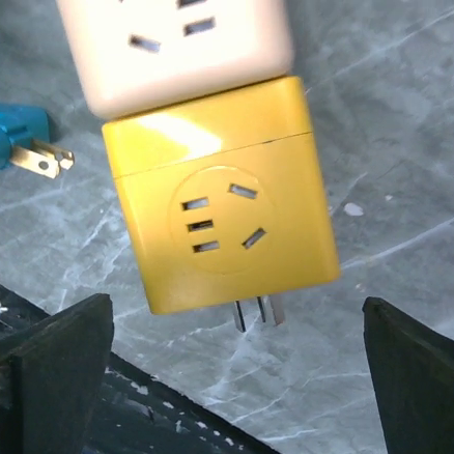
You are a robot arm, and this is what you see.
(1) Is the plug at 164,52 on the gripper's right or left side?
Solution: I'm going with left.
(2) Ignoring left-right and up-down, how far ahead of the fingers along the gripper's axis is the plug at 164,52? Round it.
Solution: 1 in.
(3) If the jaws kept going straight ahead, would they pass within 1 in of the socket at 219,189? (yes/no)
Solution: no
